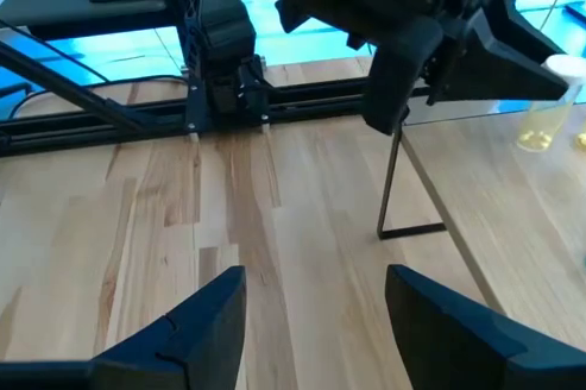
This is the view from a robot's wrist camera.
> If an object sitting exactly at the photo's centre swapped places with the white cap at <569, 67>, which way would that object move, right or left? Return JSON.
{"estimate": "right"}
> In the camera's view, would moving the gripper a little to the right bring it sideways nearer to the white cap at <569, 67>? Return JSON.
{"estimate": "yes"}
